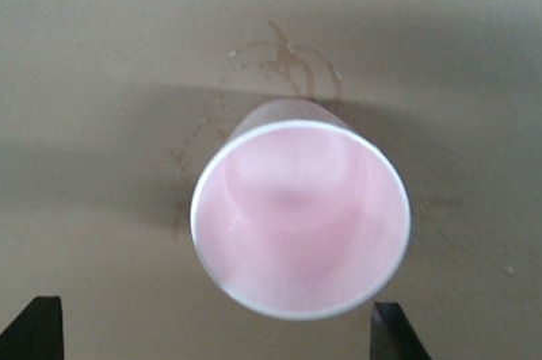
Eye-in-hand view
* **the pink cup aperture needed:** 80 mm
* **camera depth of the pink cup:** 265 mm
